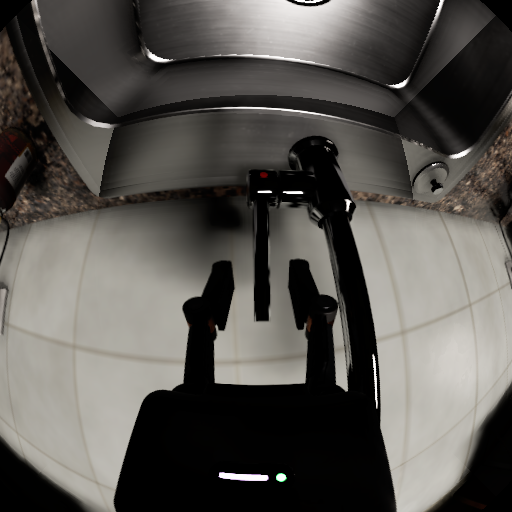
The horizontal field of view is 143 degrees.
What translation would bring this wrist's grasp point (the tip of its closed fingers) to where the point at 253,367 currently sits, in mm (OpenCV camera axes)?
(-6, 86, 41)

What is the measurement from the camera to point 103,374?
153mm

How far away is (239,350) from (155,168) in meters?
0.20

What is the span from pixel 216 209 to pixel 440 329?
0.36m

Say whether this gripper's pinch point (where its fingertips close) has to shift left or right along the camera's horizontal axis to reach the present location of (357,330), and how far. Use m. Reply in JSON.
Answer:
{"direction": "right", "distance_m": 0.061}

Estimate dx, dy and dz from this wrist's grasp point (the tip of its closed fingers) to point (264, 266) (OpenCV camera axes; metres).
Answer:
(0.002, -0.013, -0.003)

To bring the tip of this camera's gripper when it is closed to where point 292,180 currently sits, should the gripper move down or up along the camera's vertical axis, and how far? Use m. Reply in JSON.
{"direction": "up", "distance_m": 0.079}

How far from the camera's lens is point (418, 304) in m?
0.21

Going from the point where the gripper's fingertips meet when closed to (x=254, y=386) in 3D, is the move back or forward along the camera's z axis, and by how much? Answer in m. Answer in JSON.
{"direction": "back", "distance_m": 0.081}

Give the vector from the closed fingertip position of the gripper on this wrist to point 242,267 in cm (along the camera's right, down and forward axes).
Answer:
(-1.7, -0.8, 8.2)

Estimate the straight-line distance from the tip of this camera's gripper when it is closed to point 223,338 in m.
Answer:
0.09

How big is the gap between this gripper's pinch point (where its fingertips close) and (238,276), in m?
0.08

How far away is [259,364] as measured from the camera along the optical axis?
17.7 centimetres

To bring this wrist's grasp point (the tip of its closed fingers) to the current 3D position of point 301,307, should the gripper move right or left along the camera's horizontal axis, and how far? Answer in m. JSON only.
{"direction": "right", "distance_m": 0.021}

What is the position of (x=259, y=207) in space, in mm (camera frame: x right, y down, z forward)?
(3, -36, 150)

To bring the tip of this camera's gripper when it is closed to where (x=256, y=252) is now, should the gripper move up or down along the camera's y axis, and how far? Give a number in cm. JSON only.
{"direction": "up", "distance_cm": 2.2}

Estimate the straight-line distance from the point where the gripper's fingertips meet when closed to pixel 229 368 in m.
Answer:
0.10

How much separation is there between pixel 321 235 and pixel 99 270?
278 mm

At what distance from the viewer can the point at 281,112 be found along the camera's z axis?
5.65 inches

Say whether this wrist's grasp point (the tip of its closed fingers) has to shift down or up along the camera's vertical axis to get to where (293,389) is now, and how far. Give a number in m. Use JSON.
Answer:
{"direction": "down", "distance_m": 0.020}
